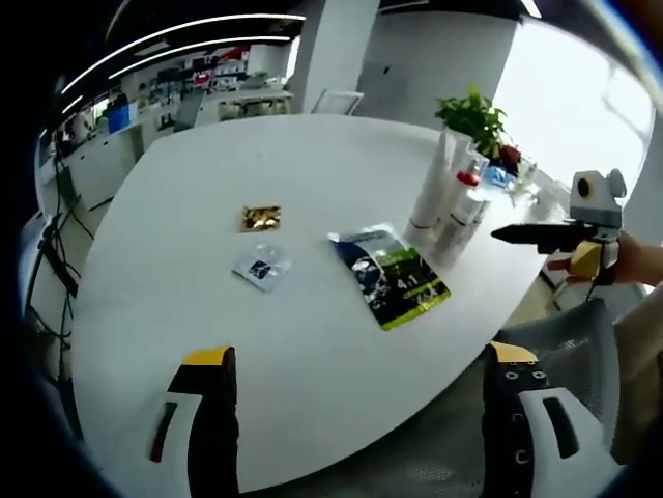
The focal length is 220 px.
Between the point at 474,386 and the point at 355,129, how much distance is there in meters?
0.965

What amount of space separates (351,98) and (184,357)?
1.483 m

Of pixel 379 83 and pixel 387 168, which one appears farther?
pixel 379 83

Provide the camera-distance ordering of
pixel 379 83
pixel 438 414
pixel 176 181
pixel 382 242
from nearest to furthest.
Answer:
pixel 438 414
pixel 382 242
pixel 176 181
pixel 379 83

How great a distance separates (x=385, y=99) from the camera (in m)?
2.507

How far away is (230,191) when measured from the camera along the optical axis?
0.360 metres

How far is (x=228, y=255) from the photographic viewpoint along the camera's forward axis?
259 millimetres

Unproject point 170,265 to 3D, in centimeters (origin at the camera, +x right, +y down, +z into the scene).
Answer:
(-25.1, 1.4, 22.3)

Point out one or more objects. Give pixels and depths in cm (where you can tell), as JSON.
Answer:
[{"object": "gold sachet", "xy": [261, 218], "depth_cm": 32.1}, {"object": "white table", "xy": [207, 176], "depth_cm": 38.7}, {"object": "small clear sachet", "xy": [261, 267]}, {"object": "grey mesh chair", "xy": [565, 337]}, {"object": "potted plant", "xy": [474, 116], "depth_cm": 71.9}]

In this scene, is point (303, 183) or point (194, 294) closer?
point (194, 294)

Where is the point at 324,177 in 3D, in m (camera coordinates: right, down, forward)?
(-0.061, -0.164, 0.449)

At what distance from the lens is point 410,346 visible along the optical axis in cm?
22.2

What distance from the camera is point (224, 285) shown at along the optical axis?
0.228 m

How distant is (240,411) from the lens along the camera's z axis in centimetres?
14.0

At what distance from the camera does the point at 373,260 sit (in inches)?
11.69

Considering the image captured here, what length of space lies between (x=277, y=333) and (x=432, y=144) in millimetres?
1091

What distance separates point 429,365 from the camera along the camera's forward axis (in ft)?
0.682

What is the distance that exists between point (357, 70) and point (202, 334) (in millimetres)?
3092
